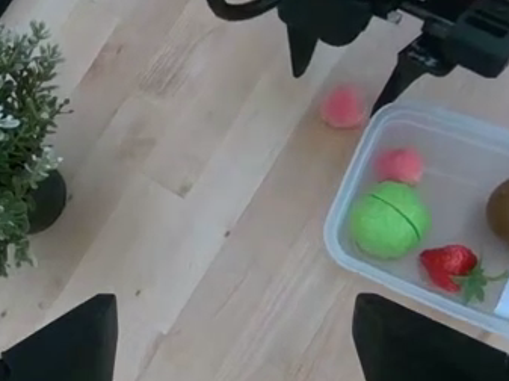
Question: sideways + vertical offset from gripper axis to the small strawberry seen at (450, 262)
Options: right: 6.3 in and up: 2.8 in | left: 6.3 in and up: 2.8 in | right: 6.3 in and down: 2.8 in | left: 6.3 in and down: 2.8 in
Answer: right: 6.3 in and down: 2.8 in

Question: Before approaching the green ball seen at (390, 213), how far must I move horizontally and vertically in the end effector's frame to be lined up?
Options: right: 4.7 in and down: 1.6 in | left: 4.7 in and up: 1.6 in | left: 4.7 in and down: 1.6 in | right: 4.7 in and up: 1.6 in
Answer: right: 4.7 in and down: 1.6 in

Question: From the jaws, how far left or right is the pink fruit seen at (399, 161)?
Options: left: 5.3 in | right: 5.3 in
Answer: right: 5.3 in

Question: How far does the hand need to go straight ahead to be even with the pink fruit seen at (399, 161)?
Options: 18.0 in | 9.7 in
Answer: 9.7 in

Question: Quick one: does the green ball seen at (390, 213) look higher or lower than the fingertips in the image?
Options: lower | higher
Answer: higher

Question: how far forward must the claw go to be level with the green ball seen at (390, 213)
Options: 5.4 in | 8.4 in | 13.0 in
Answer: 8.4 in

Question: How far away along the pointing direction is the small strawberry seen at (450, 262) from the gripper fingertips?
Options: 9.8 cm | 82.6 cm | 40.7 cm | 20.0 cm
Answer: 20.0 cm

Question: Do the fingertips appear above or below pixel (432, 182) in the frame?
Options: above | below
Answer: below

